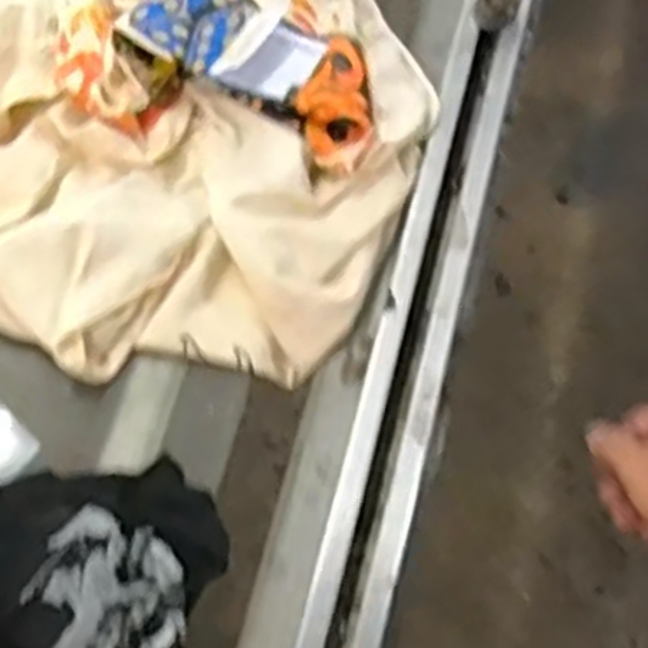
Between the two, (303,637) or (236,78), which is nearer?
(303,637)

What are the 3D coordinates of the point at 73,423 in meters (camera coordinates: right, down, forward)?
(-0.175, 0.069, 0.683)

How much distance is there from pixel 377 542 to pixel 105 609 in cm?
18.1

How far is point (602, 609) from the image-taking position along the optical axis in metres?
1.398

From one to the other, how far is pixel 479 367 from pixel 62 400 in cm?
92.2

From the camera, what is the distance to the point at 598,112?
1.649 meters

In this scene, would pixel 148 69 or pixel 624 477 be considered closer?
pixel 624 477

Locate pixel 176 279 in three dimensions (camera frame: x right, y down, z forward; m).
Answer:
(-0.106, -0.032, 0.711)

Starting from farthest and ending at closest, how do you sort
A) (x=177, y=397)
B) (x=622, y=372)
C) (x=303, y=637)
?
(x=622, y=372) → (x=177, y=397) → (x=303, y=637)

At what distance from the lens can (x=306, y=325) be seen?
2.291 ft

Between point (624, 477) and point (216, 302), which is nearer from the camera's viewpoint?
point (624, 477)

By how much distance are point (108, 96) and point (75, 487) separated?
288 mm

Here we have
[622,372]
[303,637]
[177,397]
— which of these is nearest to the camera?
[303,637]

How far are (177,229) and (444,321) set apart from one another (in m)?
0.199

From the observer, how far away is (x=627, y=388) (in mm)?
1522

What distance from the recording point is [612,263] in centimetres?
157.5

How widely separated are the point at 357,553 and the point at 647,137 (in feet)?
3.932

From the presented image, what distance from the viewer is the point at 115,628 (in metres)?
0.584

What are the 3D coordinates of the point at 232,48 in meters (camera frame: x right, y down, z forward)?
(-0.068, -0.203, 0.735)

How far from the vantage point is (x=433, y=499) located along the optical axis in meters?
1.452

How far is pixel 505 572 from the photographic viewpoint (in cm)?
141.6

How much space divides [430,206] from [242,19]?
0.198 m

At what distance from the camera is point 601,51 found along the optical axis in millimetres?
1658
